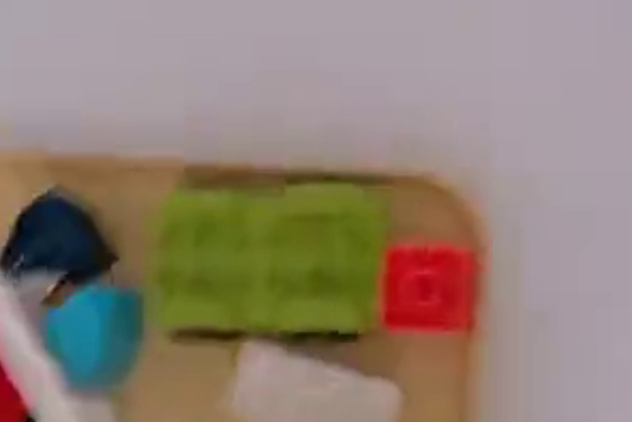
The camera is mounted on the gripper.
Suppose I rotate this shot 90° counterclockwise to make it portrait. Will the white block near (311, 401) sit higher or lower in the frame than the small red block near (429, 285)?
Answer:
lower
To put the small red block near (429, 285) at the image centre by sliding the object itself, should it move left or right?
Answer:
left
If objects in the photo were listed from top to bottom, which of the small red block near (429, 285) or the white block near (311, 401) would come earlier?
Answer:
the small red block
